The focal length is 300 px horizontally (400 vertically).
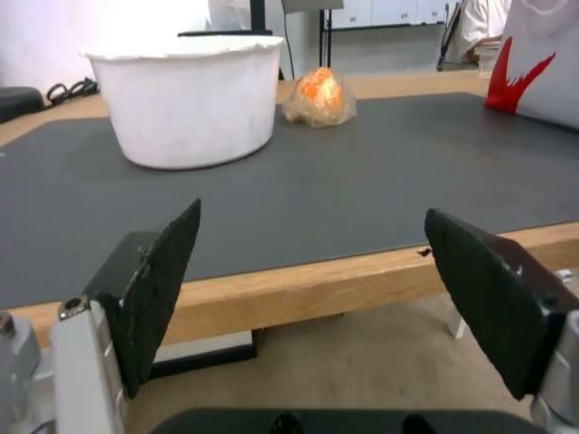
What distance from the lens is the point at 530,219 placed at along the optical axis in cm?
24.7

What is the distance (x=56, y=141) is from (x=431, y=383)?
117.4cm

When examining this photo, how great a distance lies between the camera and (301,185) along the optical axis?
0.977ft

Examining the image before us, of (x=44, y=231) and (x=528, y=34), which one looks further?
(x=528, y=34)

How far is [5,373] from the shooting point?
70mm

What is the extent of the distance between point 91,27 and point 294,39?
228.0 centimetres

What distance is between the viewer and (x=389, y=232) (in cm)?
23.7

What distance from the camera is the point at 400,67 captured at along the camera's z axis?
2.99m

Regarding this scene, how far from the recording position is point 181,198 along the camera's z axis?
280 mm

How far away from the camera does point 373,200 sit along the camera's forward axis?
0.900 ft

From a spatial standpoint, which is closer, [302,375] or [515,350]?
[515,350]

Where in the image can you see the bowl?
(186, 97)

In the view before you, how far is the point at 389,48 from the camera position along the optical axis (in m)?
2.90

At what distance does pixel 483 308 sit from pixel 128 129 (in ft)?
1.08

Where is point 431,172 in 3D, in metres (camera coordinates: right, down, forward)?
(0.155, -0.038, 0.318)

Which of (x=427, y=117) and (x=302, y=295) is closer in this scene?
(x=302, y=295)

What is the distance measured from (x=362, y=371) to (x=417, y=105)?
796 mm

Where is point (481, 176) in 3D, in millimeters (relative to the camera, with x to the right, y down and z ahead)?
(204, -33, 308)
